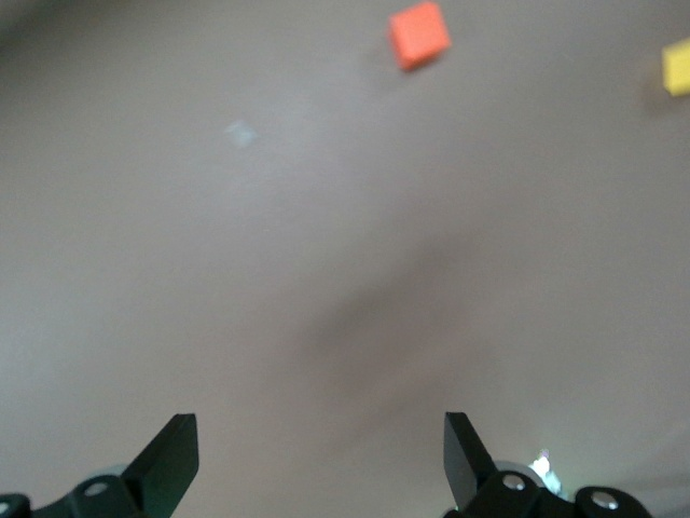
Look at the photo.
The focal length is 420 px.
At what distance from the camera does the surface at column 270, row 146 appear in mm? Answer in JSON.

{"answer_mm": 534}

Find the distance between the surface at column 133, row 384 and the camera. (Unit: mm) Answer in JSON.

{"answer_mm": 586}

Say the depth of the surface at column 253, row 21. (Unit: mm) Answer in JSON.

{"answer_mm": 506}

